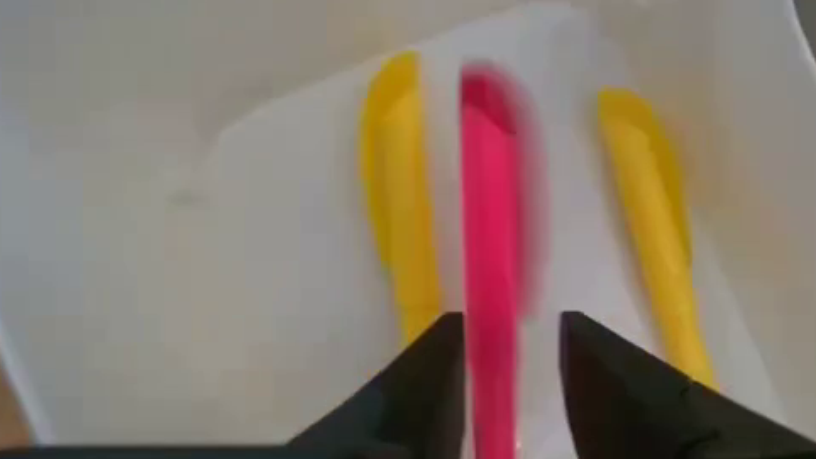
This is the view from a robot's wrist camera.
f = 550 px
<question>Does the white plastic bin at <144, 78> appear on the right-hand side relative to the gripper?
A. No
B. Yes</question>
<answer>A</answer>
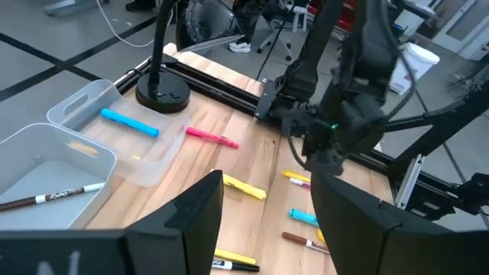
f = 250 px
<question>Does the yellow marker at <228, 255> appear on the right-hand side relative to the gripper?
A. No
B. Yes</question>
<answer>A</answer>
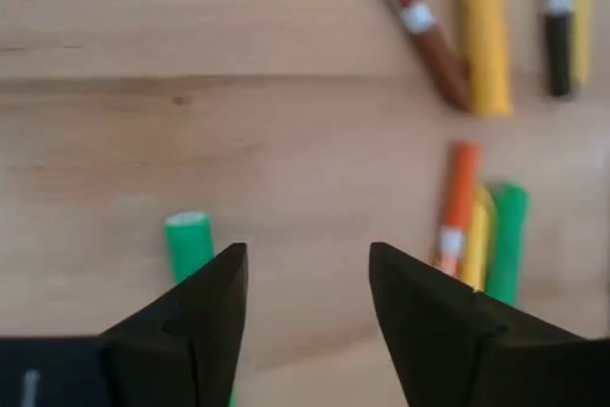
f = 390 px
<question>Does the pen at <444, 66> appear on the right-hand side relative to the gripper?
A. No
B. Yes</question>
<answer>B</answer>
